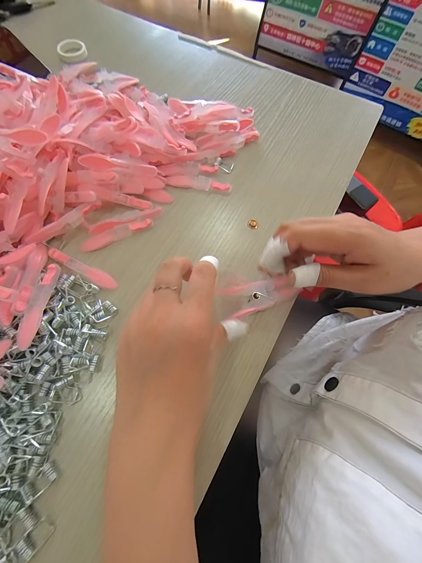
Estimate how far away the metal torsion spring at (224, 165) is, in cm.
29.9
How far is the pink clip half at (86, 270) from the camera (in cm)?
24.3
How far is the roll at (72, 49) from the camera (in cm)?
36.5
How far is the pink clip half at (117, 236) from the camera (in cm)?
26.0
